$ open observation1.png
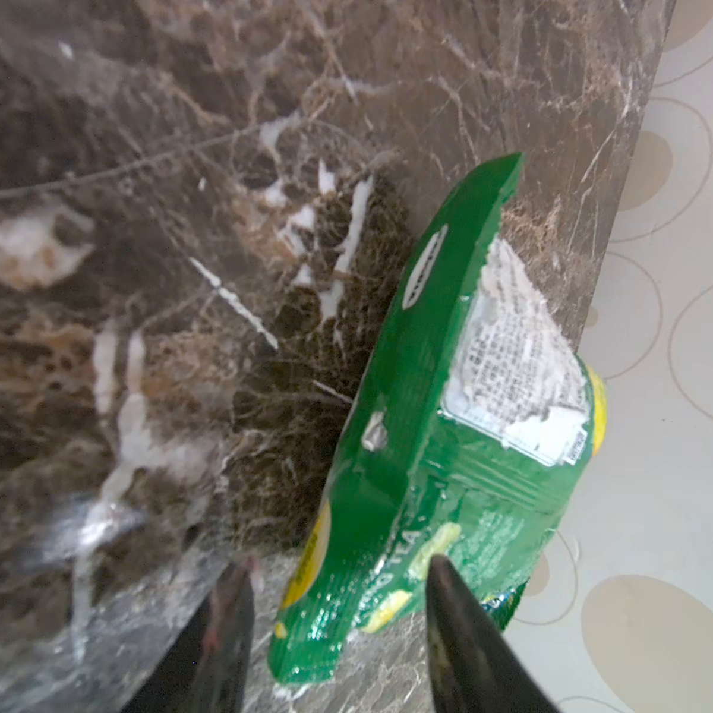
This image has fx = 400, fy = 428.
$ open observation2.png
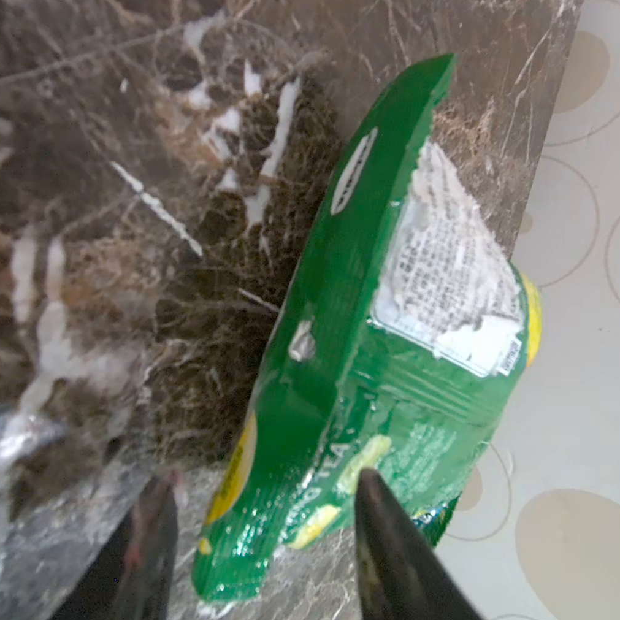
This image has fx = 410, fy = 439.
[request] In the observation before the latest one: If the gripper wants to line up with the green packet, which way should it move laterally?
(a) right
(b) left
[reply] a
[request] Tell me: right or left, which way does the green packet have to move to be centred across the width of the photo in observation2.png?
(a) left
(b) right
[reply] a
